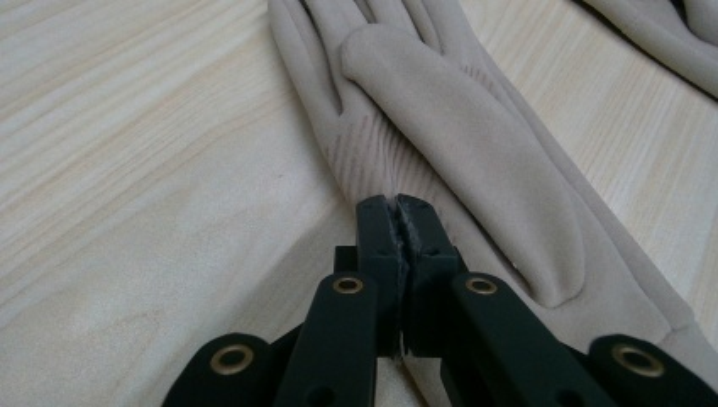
How far into the scene is the spot at [119, 239], counting from the camera (inches)? -> Roughly 4.2 inches.
What distance separates the beige glove seen at [458, 144] from the camera (inches)? -> Roughly 4.3 inches.
What is the depth value of the spot at [559, 270] (inches)? -> Roughly 3.9 inches.
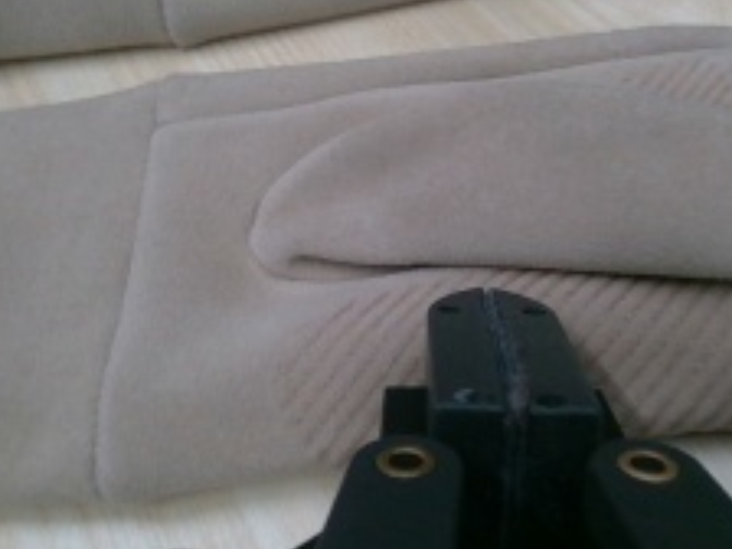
How far into the scene is the glove seen at [508, 263], counting from the camera (inches)? -> Roughly 4.0 inches.
What distance separates the spot at [344, 341] from the camera (inches)? -> Roughly 3.9 inches.
What is the depth value of the spot at [21, 50] (inches)? -> Roughly 6.8 inches.
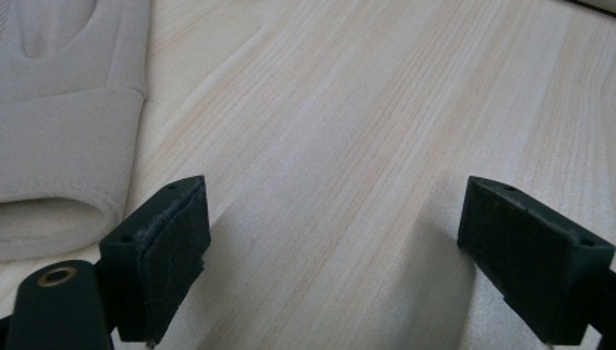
How far into the scene is the spot at [562, 325], counting from the camera (inches)? -> Roughly 2.5 inches.
What distance separates the glove seen at [61, 145] from the camera (inches)? -> Roughly 4.2 inches.
What is the depth value of the spot at [30, 268] (inches)? -> Roughly 4.0 inches.
